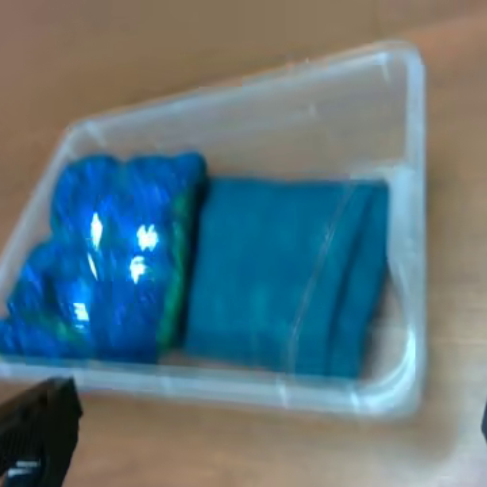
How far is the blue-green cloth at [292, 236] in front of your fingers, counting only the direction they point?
Around 27.4 cm to go.
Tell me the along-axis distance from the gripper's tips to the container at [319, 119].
Approx. 36.2 cm.
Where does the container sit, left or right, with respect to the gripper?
That's right.
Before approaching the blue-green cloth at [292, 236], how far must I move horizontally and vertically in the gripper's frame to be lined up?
Shift 0.8 cm right and 8.1 cm down.
